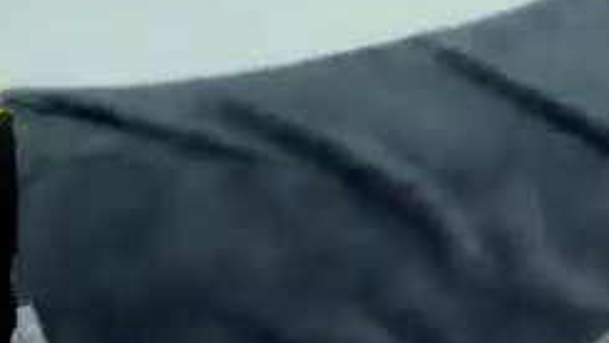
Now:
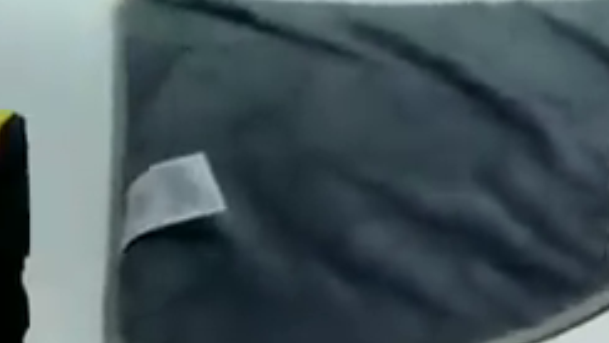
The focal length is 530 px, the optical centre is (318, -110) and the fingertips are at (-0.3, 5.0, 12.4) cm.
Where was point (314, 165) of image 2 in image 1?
[169, 299]
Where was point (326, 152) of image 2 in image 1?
[186, 281]
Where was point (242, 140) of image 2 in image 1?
[93, 276]
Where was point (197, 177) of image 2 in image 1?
[28, 331]
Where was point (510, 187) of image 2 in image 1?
[396, 298]
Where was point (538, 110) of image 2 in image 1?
[430, 192]
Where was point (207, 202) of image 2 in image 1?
out of view
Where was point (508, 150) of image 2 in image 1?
[395, 250]
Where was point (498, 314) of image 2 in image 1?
out of view
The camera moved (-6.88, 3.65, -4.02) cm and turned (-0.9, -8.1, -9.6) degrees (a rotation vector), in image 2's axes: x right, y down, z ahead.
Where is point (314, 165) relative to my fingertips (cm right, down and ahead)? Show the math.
Match in image 1: (169, 299)
Lens distortion: too large to triangulate
Depth by eye ≈ 23.3 cm
Right of the camera ≈ -0.2 cm
Down from the camera ≈ 13.4 cm
Offset = (right, down, depth) − fingertips = (-0.2, 13.4, 23.3) − (-0.3, 5.0, 12.4) = (0.1, 8.4, 10.9) cm
If I closed now, would that point be between the fingertips? no
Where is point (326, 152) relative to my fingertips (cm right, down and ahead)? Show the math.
Match in image 1: (186, 281)
Lens distortion: too large to triangulate
Depth by eye ≈ 24.6 cm
Right of the camera ≈ 0.4 cm
Down from the camera ≈ 13.4 cm
Offset = (right, down, depth) − fingertips = (0.4, 13.4, 24.6) − (-0.3, 5.0, 12.4) = (0.7, 8.4, 12.2) cm
If I closed now, would that point be between the fingertips? no
